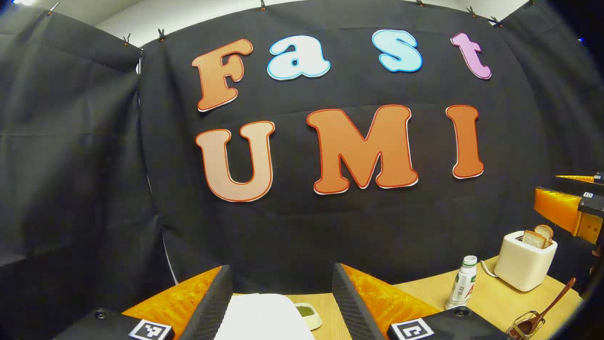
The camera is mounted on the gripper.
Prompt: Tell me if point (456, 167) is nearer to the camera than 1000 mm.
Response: yes

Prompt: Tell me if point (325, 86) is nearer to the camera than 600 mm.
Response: no

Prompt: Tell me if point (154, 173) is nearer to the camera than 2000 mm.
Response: yes

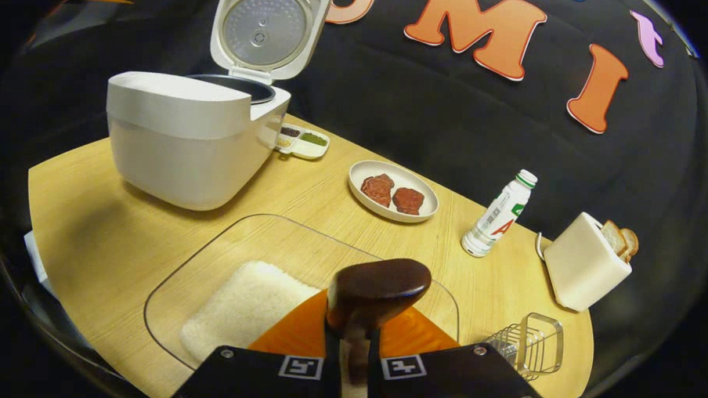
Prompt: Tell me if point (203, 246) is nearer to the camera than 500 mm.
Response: yes

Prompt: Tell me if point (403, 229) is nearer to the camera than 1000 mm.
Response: yes

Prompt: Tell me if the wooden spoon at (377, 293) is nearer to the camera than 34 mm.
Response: no

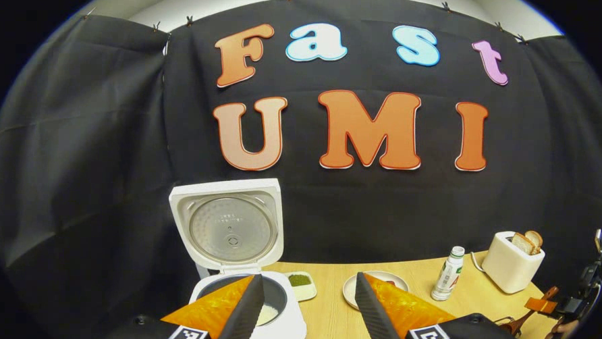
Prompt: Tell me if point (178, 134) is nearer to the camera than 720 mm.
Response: no

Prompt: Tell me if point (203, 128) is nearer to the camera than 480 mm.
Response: no

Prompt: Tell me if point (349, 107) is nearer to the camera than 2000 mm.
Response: yes

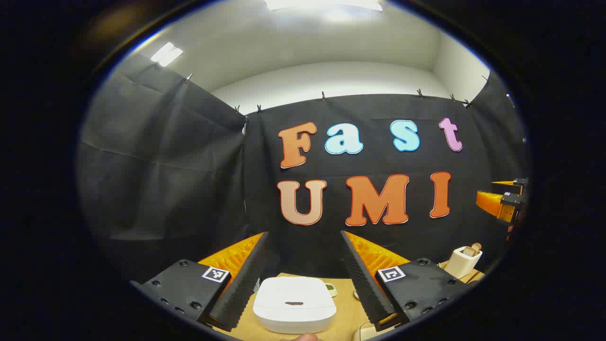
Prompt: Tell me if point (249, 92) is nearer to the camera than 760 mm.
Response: no

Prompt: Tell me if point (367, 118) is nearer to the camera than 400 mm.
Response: no

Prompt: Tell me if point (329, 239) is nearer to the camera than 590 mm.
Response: no

